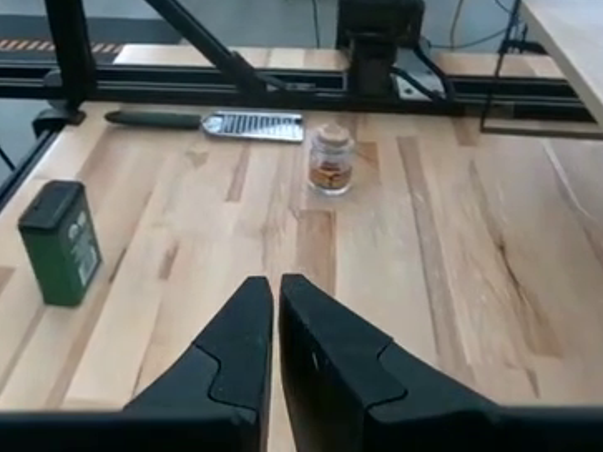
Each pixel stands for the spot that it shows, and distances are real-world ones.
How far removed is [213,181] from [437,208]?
0.708 ft

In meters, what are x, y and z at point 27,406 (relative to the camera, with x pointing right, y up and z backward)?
(-0.180, -0.119, -0.337)

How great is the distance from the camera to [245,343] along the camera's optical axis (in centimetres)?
7.4

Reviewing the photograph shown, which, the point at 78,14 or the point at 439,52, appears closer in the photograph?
the point at 78,14

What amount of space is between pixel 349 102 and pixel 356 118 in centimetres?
2.4

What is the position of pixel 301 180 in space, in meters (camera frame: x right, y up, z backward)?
(-0.002, 0.046, -0.546)

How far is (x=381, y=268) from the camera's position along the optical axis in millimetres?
458

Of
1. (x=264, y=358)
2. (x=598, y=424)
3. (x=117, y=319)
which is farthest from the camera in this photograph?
(x=117, y=319)

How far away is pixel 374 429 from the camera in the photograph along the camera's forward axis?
5.9cm

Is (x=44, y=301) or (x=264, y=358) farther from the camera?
(x=44, y=301)

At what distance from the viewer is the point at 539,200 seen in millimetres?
540

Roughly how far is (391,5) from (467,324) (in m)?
0.338

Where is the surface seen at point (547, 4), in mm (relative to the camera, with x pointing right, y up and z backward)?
(226, 206, -529)

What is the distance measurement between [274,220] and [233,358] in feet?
1.408

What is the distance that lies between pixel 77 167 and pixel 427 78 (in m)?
0.426

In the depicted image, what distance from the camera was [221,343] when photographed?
74 mm

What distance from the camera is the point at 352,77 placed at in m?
0.644

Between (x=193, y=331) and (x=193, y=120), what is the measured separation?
0.300m

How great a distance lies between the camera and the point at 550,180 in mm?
568

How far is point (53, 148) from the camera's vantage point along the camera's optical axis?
1.878 feet

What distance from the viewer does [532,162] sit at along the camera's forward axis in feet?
1.937

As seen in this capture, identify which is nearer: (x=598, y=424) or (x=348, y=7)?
(x=598, y=424)

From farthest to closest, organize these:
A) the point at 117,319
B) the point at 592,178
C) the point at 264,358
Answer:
the point at 592,178 → the point at 117,319 → the point at 264,358
